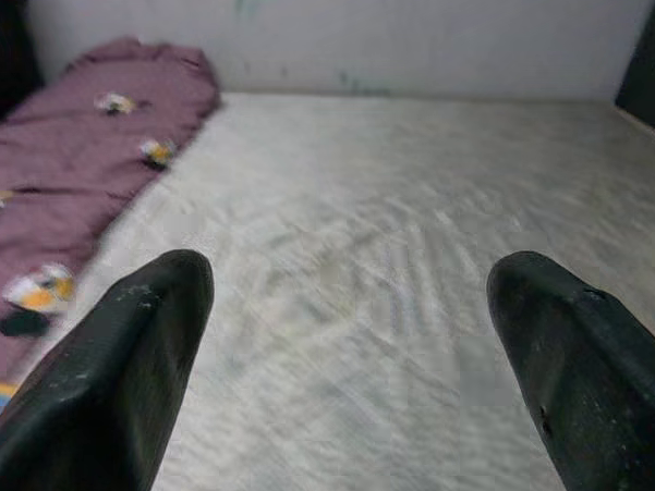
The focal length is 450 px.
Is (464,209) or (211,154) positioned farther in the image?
(211,154)

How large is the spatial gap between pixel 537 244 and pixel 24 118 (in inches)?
45.28

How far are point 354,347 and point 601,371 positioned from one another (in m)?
0.482

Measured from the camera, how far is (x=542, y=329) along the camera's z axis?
0.080 metres

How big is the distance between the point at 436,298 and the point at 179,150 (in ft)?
2.191

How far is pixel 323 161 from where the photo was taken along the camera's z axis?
95.6cm

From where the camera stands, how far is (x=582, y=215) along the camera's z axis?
0.806 meters

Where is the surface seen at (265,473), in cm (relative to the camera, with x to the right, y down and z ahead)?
(-5.8, 21.2, 40.9)

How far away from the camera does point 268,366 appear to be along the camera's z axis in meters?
0.510

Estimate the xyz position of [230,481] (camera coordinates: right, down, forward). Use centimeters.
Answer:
(-8.9, 21.6, 40.2)

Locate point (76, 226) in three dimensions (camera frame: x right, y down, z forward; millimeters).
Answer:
(-387, -29, 678)

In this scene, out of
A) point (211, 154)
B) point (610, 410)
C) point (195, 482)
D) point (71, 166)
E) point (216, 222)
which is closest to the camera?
point (610, 410)

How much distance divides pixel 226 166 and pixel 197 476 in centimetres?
65.4

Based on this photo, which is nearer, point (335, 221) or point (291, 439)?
point (291, 439)

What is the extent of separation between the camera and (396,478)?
1.342 ft

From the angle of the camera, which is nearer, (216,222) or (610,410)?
(610,410)

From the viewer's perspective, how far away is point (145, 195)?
2.709ft

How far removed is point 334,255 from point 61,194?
502 mm

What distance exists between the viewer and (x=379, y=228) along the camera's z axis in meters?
0.749

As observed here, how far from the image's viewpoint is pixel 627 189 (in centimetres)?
88.8

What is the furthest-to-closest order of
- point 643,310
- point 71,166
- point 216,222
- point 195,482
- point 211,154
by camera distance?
point 211,154 > point 71,166 > point 216,222 > point 643,310 > point 195,482

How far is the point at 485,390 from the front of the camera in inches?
19.27

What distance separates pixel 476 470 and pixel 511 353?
1.274ft
